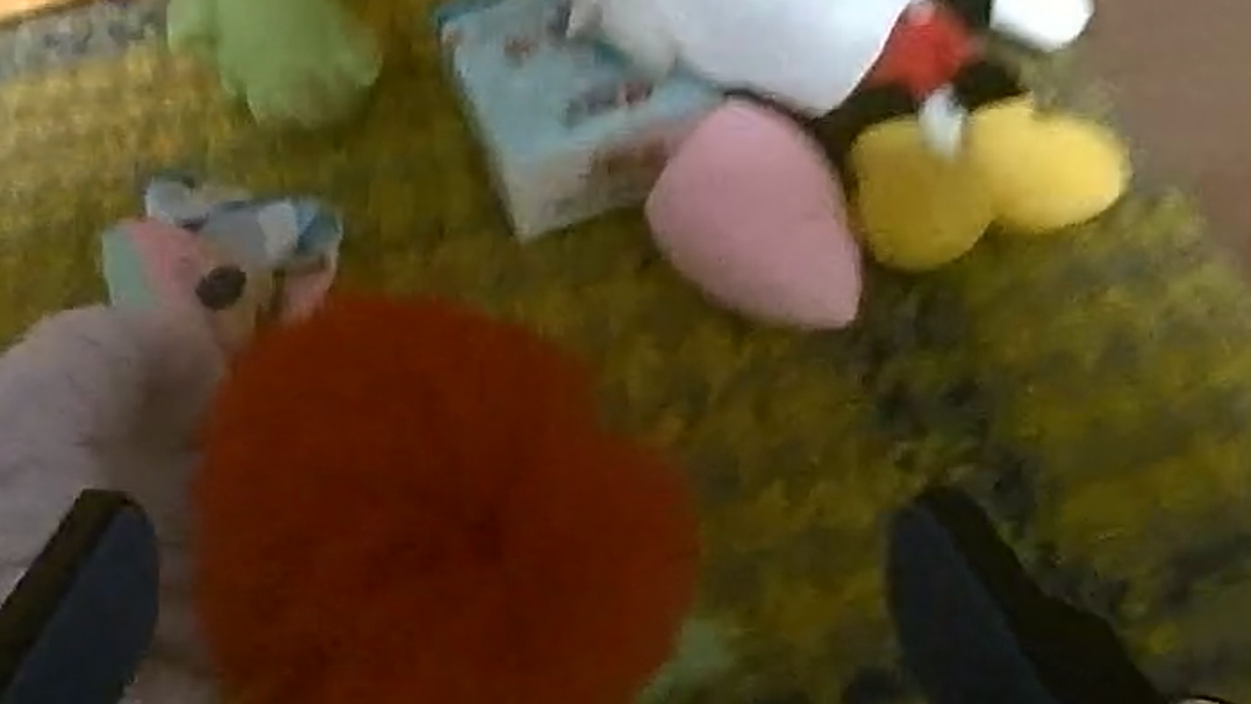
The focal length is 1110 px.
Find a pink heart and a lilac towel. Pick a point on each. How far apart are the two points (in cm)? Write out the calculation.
Pink heart: pixel (765, 210), depth ~ 21.4 cm
Lilac towel: pixel (22, 470), depth ~ 15.7 cm
Difference in the image plane ~ 13.3 cm
Depth difference = 21.4 - 15.7 = 5.7 cm
Distance = sqrt(difference in the image plane**2 + depth difference**2) = sqrt(13.3**2 + 5.7**2) = 14.5 cm
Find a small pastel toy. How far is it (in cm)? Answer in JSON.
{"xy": [228, 255], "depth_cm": 21.8}
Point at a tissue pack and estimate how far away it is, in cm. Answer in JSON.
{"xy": [559, 111], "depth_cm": 24.3}
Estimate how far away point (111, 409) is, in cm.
16.9
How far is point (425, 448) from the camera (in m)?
0.148
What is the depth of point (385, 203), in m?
0.270
